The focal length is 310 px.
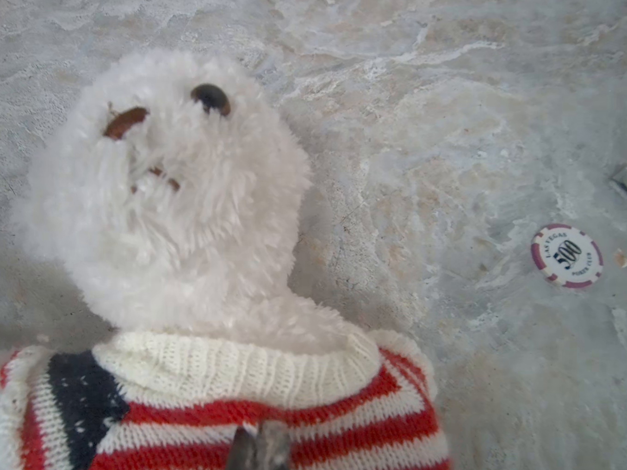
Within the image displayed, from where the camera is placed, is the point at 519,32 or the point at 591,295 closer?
the point at 591,295

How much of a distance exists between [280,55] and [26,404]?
283 millimetres

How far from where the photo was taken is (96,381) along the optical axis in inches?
3.49

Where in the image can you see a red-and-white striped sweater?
(350,435)

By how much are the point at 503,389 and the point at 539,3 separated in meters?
0.31

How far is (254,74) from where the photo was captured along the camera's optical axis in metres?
0.27

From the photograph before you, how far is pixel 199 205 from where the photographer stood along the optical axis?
0.350 ft

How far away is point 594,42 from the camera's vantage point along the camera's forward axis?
0.33m

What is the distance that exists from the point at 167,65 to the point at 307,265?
0.430ft

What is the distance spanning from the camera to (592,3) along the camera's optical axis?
34.4cm

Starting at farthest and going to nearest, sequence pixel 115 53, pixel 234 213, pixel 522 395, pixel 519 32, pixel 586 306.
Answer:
pixel 519 32 → pixel 115 53 → pixel 586 306 → pixel 522 395 → pixel 234 213

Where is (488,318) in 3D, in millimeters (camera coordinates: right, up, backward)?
(104, -49, -215)

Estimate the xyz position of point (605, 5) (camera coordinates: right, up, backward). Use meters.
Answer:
(0.238, 0.180, -0.344)

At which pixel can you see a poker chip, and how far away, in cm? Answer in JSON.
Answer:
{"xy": [566, 255], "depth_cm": 23.7}

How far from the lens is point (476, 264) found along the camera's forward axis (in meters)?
0.23

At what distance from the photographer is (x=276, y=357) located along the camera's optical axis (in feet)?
0.32

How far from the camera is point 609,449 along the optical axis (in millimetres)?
197

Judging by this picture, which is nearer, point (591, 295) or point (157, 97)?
point (157, 97)

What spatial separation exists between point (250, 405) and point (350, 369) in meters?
0.04
